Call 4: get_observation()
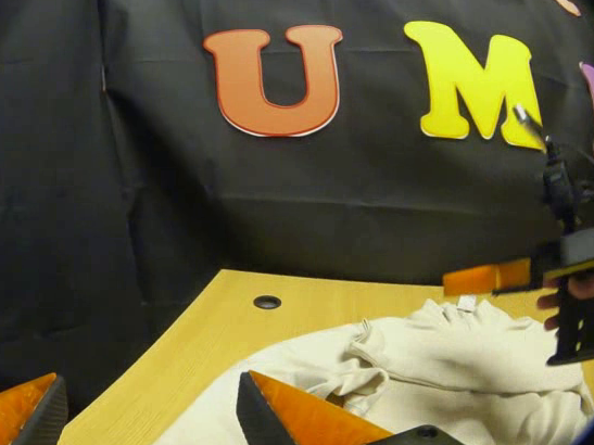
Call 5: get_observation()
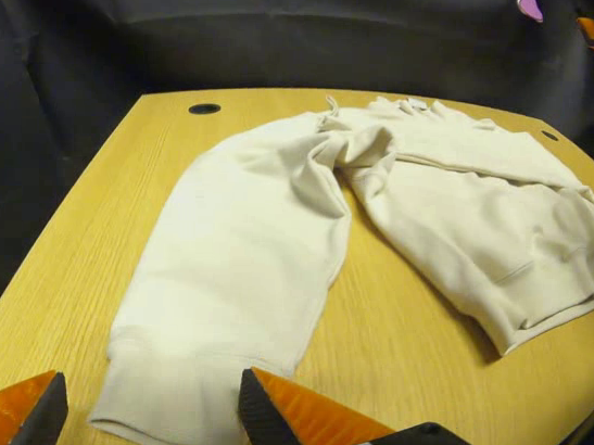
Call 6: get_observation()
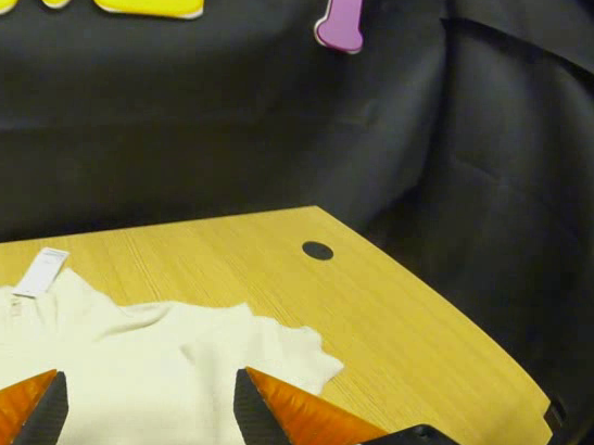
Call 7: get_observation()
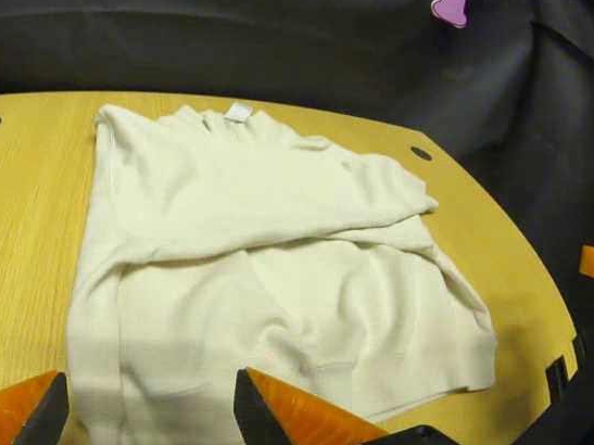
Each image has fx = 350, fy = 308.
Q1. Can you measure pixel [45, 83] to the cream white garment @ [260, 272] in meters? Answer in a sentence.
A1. I get 0.552 m.

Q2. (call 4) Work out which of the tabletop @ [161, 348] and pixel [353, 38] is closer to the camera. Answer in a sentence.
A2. The tabletop @ [161, 348] is the nearer one.

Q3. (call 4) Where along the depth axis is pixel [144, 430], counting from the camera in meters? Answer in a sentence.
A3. It's 0.285 m away.

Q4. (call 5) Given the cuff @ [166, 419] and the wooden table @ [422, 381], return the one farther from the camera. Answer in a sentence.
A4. That's the wooden table.

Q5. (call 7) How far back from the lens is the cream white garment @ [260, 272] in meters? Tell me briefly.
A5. Estimated at 0.278 m.

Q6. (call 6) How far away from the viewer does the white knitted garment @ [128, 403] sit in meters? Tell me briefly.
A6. About 0.203 m.

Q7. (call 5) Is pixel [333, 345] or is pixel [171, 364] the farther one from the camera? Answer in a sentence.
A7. Pixel [333, 345] sits farther back.

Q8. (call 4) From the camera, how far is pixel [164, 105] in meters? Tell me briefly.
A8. Around 0.715 m.

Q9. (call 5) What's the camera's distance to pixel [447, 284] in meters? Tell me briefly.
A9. 0.223 m.

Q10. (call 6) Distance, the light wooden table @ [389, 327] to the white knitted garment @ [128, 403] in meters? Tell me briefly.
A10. Close to 0.326 m.

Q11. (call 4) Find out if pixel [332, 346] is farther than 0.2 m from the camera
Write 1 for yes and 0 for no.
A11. 1

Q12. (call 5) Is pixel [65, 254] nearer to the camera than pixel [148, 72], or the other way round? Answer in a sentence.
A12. Pretty sure it's pixel [65, 254].

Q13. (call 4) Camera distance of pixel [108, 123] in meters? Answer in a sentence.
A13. I'd estimate 0.680 m.

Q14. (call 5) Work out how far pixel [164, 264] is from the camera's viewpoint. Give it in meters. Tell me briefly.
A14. Maybe 0.222 m.

